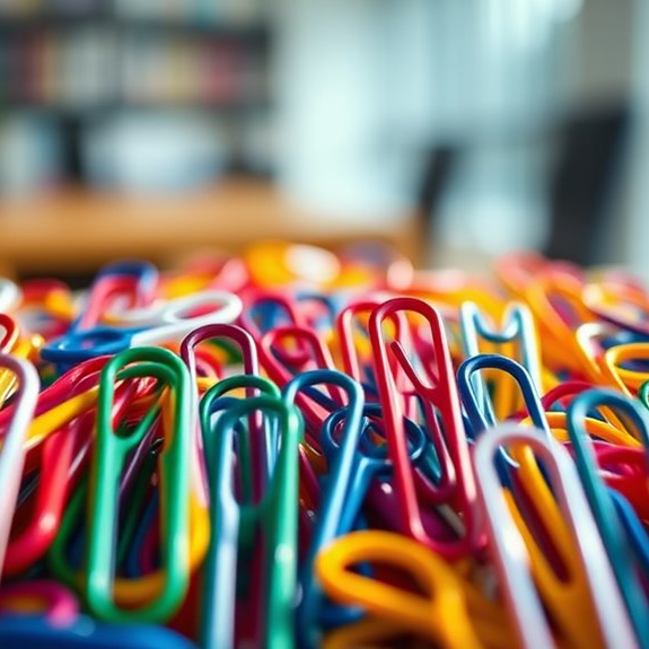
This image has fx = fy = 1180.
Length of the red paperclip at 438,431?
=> 3.0 cm, roughly.
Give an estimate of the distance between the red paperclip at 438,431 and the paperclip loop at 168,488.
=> They're about 3.3 cm apart.
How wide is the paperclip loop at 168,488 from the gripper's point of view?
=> roughly 1.0 cm
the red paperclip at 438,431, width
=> It's about 0.9 cm across.
